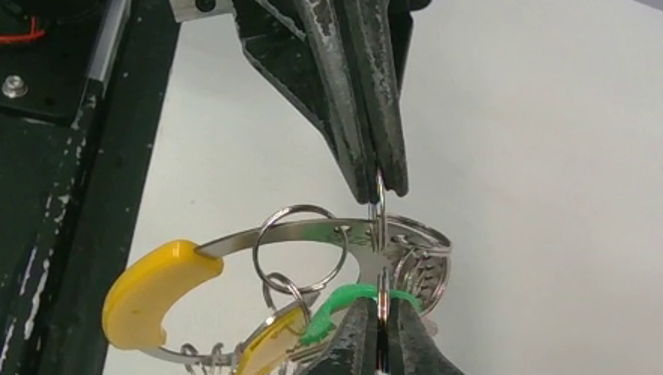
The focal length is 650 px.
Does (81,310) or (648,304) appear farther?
(648,304)

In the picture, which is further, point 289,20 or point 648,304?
point 648,304

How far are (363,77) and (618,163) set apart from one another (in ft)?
1.664

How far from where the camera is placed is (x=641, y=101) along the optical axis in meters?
0.639

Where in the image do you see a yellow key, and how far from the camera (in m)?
[148,297], 0.165 m

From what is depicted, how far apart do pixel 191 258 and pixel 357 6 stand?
2.66 inches

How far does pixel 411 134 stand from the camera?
520 millimetres

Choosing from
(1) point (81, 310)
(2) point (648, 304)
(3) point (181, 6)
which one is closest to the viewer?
(3) point (181, 6)

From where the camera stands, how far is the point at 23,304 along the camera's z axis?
1.200 feet

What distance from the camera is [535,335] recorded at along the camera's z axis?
45.6 centimetres

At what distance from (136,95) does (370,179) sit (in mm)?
361

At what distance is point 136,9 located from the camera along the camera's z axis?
1.673ft

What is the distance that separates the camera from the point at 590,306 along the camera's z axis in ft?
1.588

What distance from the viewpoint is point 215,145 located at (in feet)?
1.513

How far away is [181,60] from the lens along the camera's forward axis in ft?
1.610

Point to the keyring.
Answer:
(379, 241)

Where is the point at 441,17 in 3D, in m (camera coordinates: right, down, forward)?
(0.103, -0.157, 0.607)

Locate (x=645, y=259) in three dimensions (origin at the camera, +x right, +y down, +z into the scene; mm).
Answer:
(270, 61, 529)

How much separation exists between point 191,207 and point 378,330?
32.4 centimetres

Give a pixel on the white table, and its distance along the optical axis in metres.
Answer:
(650,179), 0.583 metres

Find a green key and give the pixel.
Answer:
(339, 301)
